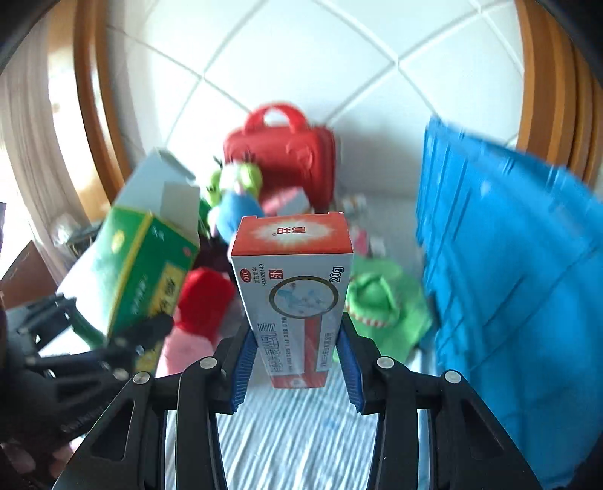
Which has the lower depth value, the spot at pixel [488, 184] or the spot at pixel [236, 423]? the spot at pixel [488, 184]
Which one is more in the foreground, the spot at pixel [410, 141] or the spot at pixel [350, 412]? the spot at pixel [350, 412]
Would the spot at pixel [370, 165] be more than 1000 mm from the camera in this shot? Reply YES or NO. NO
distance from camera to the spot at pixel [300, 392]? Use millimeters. about 301 mm
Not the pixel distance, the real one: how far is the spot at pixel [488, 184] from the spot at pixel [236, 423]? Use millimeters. about 418 mm
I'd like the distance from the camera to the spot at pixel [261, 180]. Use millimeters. about 528 mm
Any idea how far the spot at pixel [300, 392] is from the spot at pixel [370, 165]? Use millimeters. about 632 mm
